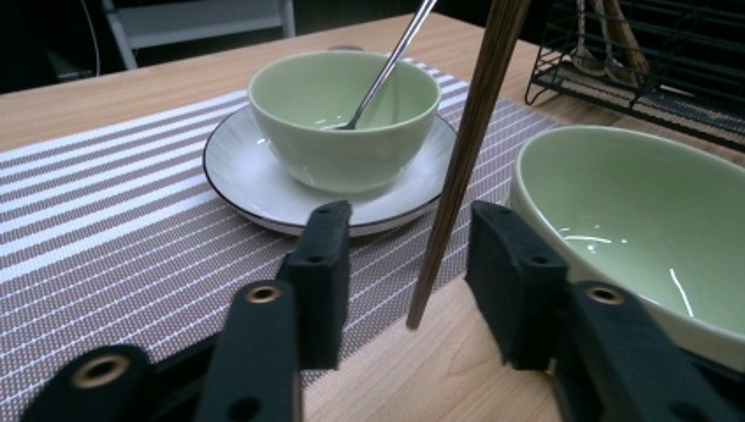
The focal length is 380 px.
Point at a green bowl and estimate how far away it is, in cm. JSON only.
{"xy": [308, 90], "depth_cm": 28.4}
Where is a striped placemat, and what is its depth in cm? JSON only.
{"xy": [130, 250], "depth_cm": 22.7}
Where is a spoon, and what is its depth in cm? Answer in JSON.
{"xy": [392, 58], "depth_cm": 27.9}
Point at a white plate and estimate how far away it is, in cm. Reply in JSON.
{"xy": [274, 201], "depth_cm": 25.7}
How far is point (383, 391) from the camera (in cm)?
17.2
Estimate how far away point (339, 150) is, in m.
0.21
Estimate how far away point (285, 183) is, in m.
0.27
